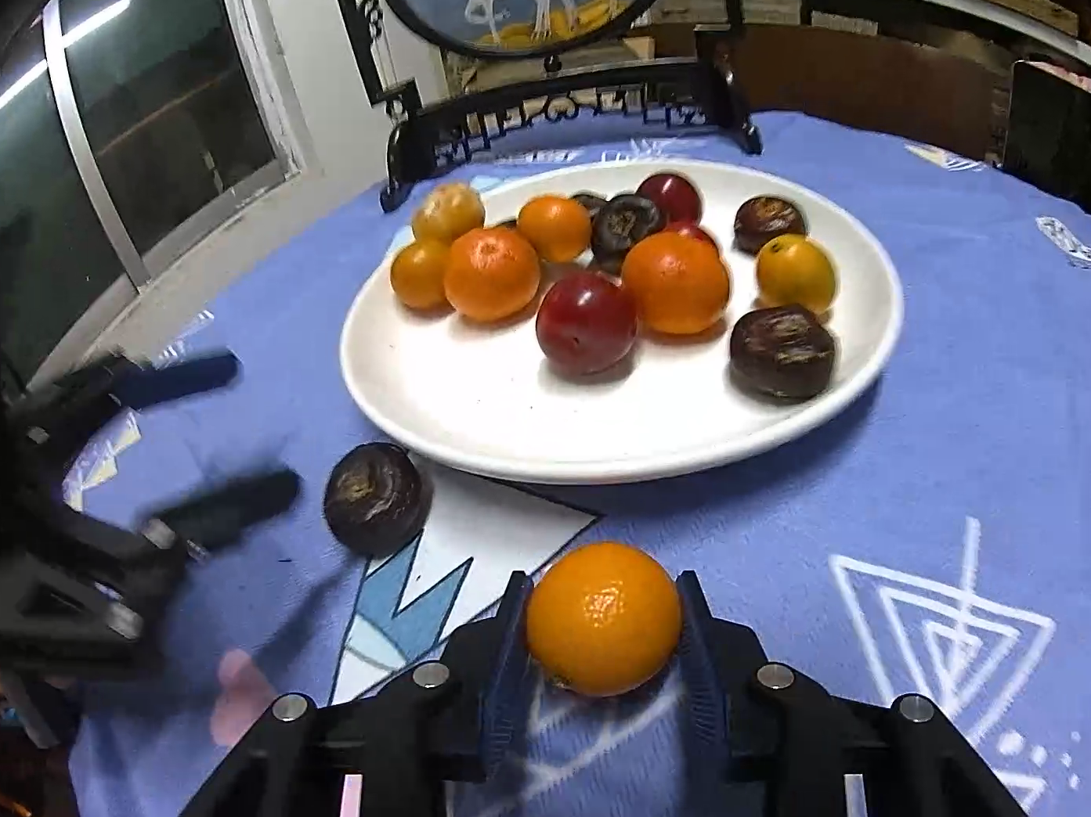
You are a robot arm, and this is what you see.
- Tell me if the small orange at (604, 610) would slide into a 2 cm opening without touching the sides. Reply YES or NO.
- NO
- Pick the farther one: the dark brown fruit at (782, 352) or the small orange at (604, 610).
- the dark brown fruit
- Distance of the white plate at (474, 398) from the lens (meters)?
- about 0.193 m
